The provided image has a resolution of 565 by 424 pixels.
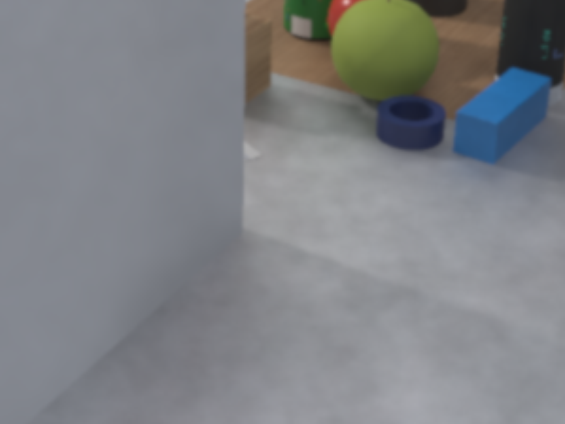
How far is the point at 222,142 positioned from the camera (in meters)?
0.814

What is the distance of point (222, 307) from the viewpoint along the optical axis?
799 millimetres

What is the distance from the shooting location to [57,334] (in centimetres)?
71.0

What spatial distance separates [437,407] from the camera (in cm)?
72.3

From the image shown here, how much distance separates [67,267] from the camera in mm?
702

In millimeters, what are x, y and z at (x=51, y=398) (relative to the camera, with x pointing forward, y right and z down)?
(722, -119, 96)

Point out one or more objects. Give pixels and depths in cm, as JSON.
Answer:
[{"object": "block", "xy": [501, 116], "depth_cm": 94.7}]

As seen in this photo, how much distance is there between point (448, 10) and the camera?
3.864 ft

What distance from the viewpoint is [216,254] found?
2.776 ft

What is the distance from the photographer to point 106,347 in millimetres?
758
